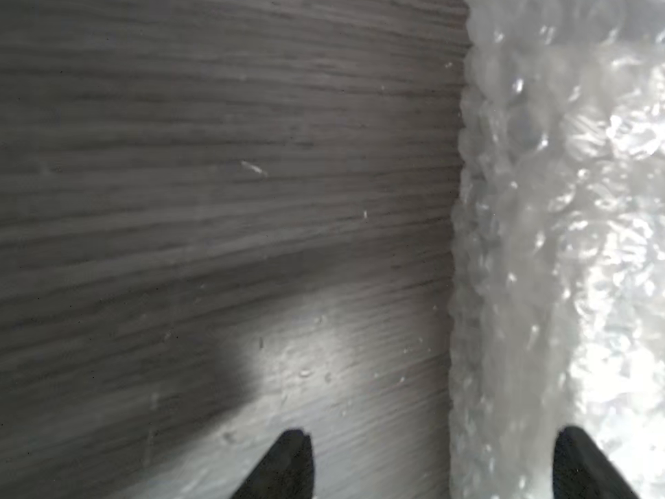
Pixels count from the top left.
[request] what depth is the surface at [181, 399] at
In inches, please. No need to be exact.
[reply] 4 in
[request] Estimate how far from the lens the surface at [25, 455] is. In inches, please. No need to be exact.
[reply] 4 in
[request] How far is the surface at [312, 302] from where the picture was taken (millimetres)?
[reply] 113 mm
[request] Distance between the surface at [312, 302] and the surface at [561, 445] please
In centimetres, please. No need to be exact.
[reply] 6 cm
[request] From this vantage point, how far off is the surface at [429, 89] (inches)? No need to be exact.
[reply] 4 in
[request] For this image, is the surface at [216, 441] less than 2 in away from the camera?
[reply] no
